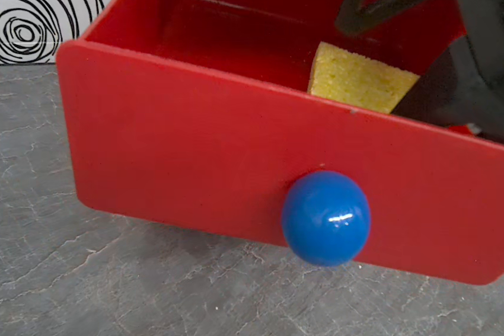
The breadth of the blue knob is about 3.0 centimetres.
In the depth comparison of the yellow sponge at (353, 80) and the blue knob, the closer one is the blue knob.
